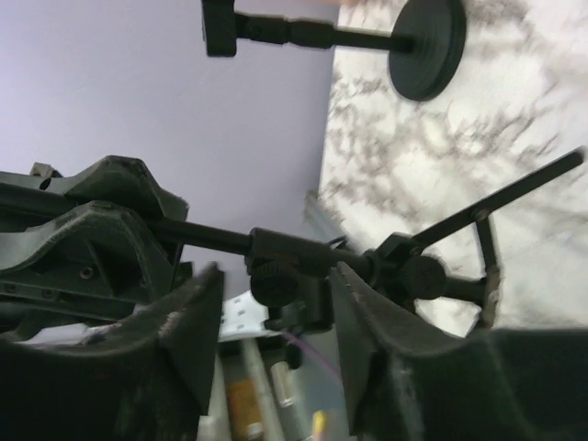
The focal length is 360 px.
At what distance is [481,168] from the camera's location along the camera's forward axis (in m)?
0.312

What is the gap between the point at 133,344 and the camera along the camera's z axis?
7.1cm

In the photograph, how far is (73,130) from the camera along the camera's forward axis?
22.54 inches

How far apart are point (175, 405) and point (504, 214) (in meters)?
0.290

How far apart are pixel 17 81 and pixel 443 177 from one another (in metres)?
0.606

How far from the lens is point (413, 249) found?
18.3cm

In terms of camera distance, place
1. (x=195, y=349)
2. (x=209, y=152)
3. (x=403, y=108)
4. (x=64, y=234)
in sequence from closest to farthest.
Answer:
(x=195, y=349), (x=64, y=234), (x=403, y=108), (x=209, y=152)

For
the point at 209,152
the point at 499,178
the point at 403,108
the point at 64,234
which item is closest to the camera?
the point at 64,234

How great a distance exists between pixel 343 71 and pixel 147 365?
565mm

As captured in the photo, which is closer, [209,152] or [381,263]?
[381,263]

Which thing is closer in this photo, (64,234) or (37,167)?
(64,234)

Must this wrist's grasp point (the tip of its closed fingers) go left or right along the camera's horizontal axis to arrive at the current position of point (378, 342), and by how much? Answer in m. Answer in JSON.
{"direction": "right", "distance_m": 0.024}

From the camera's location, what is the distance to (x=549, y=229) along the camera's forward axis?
25.6 centimetres

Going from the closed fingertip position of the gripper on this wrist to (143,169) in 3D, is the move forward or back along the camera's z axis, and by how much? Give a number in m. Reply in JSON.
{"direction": "back", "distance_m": 0.021}

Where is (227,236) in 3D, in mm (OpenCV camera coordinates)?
(-31, 6, 163)

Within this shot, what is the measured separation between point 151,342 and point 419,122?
1.245ft

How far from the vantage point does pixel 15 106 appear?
1.765ft

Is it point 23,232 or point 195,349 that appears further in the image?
point 23,232

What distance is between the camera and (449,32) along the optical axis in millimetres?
318

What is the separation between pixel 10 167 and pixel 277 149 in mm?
441

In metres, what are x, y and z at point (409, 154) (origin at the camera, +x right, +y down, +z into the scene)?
(0.129, -0.078, 0.412)

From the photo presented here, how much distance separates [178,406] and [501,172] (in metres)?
0.295

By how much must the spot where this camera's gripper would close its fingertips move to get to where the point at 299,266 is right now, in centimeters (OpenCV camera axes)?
(0.7, 0.1, 1.8)

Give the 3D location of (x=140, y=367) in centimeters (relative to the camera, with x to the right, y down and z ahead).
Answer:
(-3.1, 2.9, 7.1)

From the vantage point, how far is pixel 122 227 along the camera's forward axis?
12.8 cm

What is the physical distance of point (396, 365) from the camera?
6.8cm

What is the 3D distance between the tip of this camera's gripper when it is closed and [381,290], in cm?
5.9
